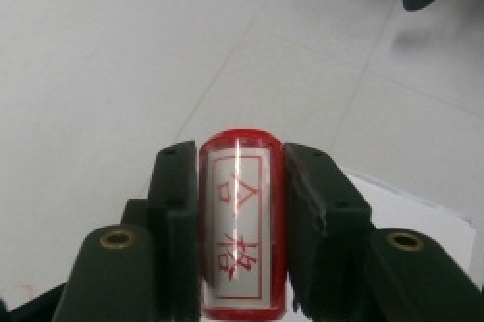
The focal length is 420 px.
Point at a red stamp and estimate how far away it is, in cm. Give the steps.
Pixel: (242, 222)
Edge pixels: (242, 130), (242, 321)
Size in the image = 321 - 130 = 191 px
Real size ~ 4.8 cm
Depth = focal length * real size / size in the image = 420 * 4.8 / 191 = 10.6 cm
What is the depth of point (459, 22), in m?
0.329
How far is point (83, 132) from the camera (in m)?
0.264
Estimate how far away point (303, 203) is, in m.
0.093
